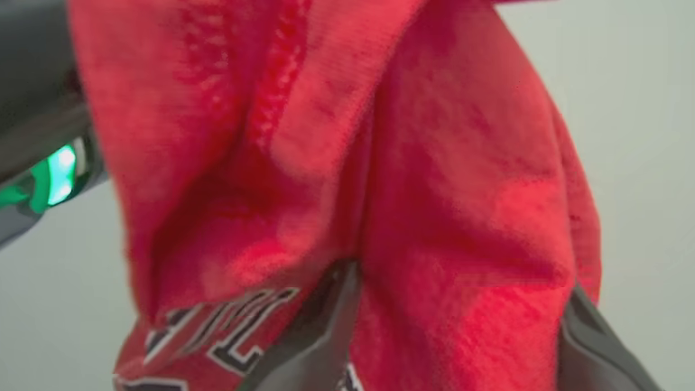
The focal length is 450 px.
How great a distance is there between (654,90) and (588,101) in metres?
0.08

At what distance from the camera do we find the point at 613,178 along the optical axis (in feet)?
1.77

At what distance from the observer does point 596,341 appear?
0.07 metres

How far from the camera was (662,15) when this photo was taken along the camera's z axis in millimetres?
441

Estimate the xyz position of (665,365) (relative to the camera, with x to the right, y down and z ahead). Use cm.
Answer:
(44.5, 23.8, 53.5)

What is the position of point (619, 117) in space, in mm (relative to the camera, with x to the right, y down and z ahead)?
(338, -100, 512)

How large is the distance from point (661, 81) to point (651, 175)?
0.11m

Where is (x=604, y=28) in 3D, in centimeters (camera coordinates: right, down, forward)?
(30.4, -20.2, 49.8)

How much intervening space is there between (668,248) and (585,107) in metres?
0.21

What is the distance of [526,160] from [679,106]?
50.3 cm

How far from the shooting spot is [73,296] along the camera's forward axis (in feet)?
1.88

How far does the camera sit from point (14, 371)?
56.2 centimetres

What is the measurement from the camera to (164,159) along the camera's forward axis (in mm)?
75

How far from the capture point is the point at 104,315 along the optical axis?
1.960 ft

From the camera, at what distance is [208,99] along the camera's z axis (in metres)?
0.08

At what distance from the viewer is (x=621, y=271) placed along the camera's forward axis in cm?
56.1
